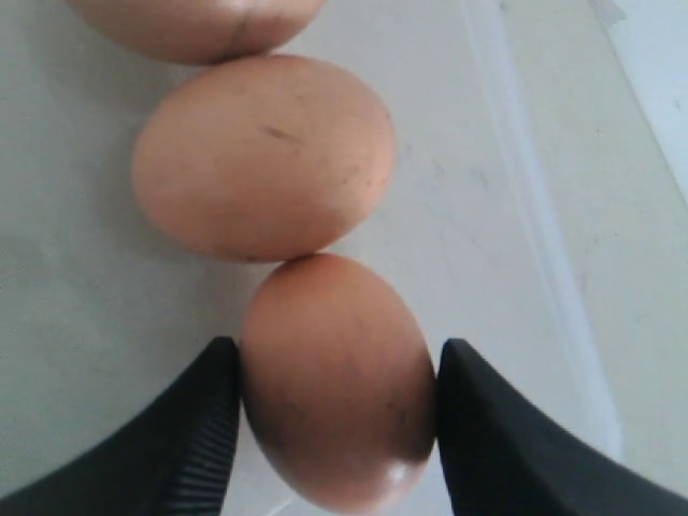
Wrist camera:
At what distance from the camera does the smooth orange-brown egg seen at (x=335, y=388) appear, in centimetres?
9.2 cm.
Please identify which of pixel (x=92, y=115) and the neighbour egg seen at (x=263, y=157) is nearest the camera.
The neighbour egg seen at (x=263, y=157).
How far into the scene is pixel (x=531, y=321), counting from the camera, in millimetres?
199 mm.
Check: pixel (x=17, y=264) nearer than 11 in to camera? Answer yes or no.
Yes.
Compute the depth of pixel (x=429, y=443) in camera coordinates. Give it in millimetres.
103 mm.
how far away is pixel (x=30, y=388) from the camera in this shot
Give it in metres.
0.109 m.
